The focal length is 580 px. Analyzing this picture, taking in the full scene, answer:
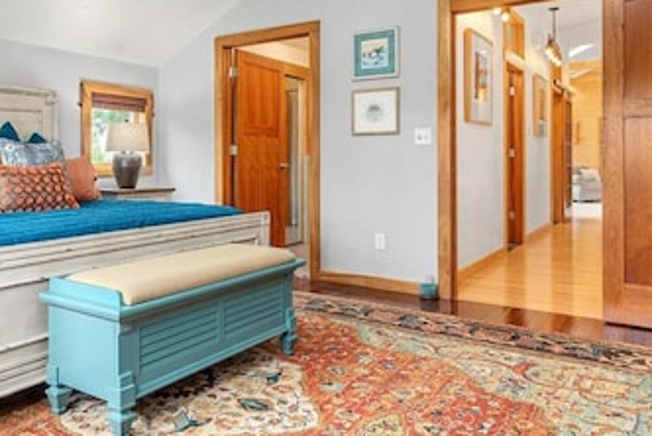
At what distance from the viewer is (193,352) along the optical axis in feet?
7.30

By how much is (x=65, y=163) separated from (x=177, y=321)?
6.01 ft

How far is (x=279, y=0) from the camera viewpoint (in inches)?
181

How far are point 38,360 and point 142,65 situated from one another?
3.56 m

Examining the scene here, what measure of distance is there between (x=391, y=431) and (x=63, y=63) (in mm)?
3768

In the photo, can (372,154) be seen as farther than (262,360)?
Yes

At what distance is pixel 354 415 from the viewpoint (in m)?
2.21

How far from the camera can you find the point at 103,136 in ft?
15.5

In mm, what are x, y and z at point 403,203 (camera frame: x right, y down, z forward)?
(522, -122, 4269)

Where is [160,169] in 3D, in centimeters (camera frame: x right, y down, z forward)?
(-160, -46, 530)

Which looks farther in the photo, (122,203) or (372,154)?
(372,154)

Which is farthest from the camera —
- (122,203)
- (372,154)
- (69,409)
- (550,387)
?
(372,154)

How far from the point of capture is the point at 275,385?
2.43 metres

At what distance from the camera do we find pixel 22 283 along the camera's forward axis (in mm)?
1968

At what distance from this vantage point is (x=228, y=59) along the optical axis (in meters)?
4.91

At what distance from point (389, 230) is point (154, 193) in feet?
6.07

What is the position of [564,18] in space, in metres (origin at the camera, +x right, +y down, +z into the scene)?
(3.18, -2.76, 8.25)

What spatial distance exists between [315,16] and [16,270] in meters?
3.25

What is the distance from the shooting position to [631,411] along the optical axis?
240 centimetres

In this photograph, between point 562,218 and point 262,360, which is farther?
point 562,218

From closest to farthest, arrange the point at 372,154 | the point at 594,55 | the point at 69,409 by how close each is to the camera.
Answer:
the point at 69,409, the point at 372,154, the point at 594,55

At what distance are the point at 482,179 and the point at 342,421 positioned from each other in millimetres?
3554

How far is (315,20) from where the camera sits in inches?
175
